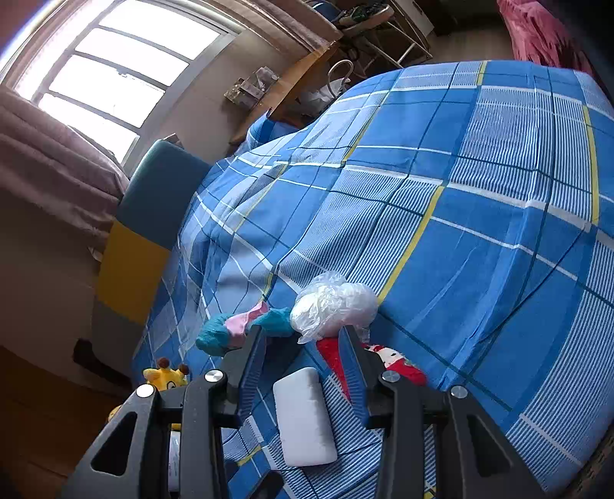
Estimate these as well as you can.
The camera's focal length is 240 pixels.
In this image, which is closer: point (341, 207) or point (365, 392)?
1: point (365, 392)
2: point (341, 207)
Answer: 1
In this image, which is closer: point (367, 461) or point (422, 222)?
1: point (422, 222)
2: point (367, 461)
Answer: 2
In this image, which is closer: point (346, 121) or point (276, 390)?
1: point (276, 390)
2: point (346, 121)
Answer: 1
How far away does point (414, 180) sit from the point where this was shot?
1: 21 centimetres
2: 34 centimetres
3: 54 centimetres
Answer: 1
Measure the straight-line distance from point (367, 461) to point (365, 392).
1: 6 centimetres
2: 14 centimetres
3: 3 centimetres
4: 29 centimetres
Answer: 2
